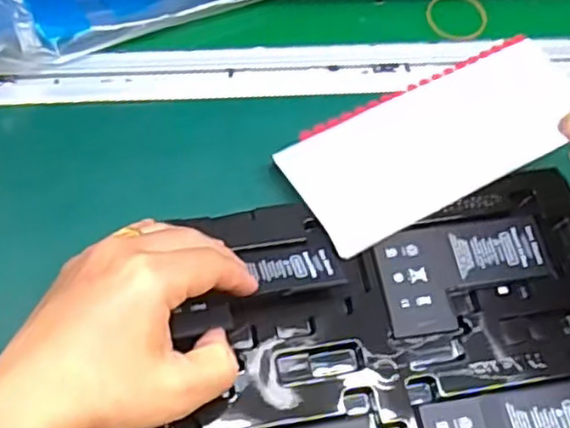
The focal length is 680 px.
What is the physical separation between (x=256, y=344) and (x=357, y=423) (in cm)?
6.6

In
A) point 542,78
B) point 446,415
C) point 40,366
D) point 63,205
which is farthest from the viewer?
point 542,78

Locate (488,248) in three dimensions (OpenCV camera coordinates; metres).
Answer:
(0.120, 0.020, 0.418)

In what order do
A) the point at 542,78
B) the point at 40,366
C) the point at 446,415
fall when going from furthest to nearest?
the point at 542,78 > the point at 446,415 > the point at 40,366

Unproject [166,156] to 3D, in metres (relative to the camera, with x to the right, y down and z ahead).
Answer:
(-0.077, -0.037, 0.437)

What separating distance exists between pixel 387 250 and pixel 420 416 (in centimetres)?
9.3

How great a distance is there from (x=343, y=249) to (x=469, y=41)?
0.204m

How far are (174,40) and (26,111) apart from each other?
11.8cm

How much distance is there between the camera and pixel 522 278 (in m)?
0.412

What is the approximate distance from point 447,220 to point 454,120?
7.1 cm

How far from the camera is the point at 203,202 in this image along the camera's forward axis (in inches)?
16.82

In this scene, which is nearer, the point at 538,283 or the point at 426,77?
the point at 538,283

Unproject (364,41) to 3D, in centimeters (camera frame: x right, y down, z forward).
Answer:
(5.9, -13.0, 50.8)

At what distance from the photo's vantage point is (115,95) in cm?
45.4

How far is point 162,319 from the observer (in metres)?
0.296

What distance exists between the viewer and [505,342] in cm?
39.5

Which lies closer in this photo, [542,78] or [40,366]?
[40,366]

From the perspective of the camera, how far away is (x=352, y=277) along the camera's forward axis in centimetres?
40.1

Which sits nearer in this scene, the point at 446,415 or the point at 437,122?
the point at 446,415

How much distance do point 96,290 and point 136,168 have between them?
0.156m

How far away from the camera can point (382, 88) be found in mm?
468

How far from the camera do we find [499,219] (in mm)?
426

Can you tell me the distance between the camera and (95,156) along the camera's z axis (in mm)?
435
